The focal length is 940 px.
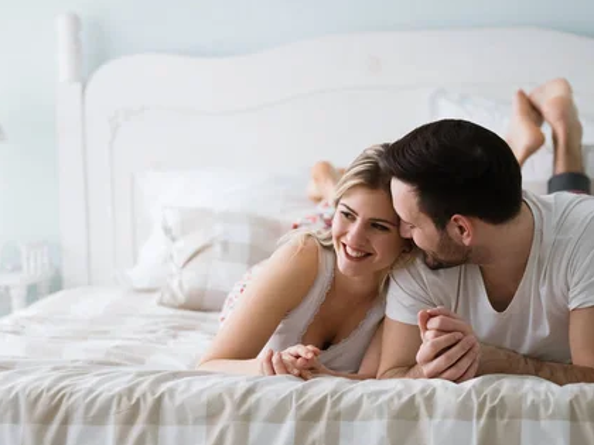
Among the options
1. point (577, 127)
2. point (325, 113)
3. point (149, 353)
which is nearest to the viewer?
point (149, 353)

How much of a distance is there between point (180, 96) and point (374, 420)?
81.5 inches

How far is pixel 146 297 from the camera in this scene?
271 cm

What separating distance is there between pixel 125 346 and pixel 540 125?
1.25 m

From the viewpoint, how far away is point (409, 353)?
161 centimetres

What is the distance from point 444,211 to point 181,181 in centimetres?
164

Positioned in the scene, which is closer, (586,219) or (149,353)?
(586,219)

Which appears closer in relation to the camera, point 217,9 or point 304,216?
point 304,216

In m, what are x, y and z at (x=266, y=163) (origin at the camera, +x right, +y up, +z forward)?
(-0.10, 0.19, 3.08)

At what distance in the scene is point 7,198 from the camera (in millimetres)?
3353

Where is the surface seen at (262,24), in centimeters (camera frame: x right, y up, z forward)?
(-12, 66, 316)

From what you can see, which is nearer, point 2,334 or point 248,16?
point 2,334

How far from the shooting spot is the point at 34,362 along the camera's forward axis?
4.74 ft

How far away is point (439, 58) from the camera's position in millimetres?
2993

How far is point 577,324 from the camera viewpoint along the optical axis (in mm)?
1549

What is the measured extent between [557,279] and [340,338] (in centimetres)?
43

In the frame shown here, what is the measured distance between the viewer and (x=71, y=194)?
10.5 feet

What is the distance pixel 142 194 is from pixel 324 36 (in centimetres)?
80

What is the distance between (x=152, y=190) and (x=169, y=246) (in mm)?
480

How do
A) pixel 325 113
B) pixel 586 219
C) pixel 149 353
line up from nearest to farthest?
pixel 586 219 → pixel 149 353 → pixel 325 113

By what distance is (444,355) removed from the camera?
4.63ft

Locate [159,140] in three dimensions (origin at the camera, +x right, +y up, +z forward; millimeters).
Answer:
(-463, 276, 3143)

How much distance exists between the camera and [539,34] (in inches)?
116
